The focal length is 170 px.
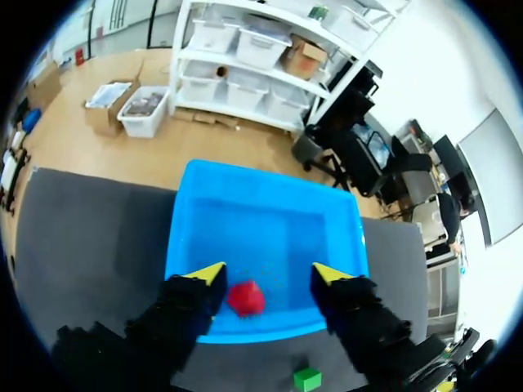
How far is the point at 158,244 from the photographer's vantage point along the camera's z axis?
0.174 m

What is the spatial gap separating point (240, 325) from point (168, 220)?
0.494 ft

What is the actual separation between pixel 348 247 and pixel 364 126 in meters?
1.659

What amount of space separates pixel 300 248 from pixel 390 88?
6.803 feet

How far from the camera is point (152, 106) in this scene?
0.896 meters

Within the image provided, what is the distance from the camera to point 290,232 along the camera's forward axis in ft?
0.809

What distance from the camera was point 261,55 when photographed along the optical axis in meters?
0.710

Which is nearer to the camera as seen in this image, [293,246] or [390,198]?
[293,246]

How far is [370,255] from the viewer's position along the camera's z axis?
0.991 ft

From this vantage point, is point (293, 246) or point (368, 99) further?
point (368, 99)

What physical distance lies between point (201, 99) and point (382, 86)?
1.784m

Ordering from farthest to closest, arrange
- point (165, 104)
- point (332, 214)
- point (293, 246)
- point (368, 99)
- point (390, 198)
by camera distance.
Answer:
1. point (390, 198)
2. point (368, 99)
3. point (165, 104)
4. point (332, 214)
5. point (293, 246)

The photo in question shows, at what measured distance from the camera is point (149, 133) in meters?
0.908

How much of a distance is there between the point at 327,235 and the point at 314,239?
0.027 metres

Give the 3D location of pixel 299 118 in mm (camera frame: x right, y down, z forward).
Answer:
(260, -690, 1340)

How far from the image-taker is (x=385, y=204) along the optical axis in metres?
1.762

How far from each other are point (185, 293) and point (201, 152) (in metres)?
1.139

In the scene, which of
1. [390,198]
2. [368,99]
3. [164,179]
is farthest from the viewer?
[390,198]

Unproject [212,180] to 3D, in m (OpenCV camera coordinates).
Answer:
(-0.062, -0.021, 0.182)

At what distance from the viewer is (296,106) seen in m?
1.127

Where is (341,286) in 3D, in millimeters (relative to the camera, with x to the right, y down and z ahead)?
(40, 49, 81)

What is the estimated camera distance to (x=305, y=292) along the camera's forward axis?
0.715 feet

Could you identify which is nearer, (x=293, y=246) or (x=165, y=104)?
(x=293, y=246)
